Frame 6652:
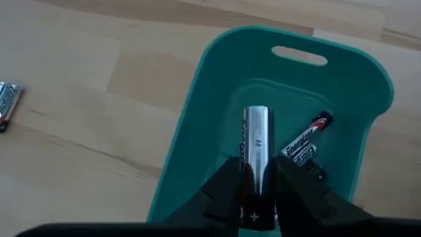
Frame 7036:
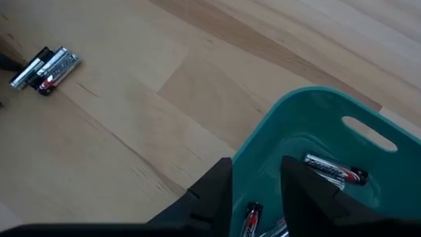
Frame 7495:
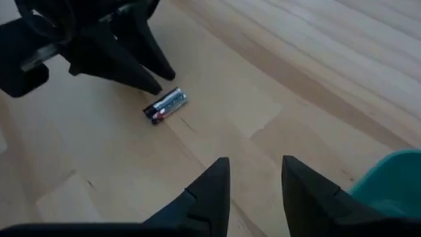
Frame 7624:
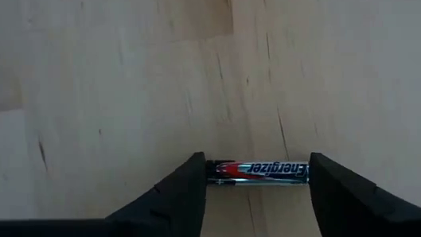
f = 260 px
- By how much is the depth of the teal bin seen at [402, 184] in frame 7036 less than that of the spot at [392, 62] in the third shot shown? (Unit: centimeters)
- 10.0 centimeters
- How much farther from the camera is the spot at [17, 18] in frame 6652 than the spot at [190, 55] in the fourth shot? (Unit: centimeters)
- 14.5 centimeters
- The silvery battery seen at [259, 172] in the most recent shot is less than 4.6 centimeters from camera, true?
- no
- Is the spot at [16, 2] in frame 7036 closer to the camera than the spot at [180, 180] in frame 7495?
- no
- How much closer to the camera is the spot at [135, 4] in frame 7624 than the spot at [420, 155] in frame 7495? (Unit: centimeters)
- 3.1 centimeters
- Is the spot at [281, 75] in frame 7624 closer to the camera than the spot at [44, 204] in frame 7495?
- yes
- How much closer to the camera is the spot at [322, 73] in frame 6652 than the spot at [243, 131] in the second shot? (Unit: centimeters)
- 3.7 centimeters
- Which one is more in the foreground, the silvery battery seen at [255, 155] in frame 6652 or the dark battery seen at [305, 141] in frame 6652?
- the silvery battery
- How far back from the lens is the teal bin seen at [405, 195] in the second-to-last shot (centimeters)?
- around 16.5 centimeters
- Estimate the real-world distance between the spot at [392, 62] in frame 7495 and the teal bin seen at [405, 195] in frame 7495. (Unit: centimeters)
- around 14.3 centimeters
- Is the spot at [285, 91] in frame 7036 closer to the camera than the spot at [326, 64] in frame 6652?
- no
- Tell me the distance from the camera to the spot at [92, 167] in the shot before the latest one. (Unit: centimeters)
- around 25.2 centimeters
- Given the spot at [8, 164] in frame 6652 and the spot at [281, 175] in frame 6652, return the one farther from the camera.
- the spot at [8, 164] in frame 6652
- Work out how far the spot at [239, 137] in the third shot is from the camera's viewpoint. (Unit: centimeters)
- around 23.6 centimeters
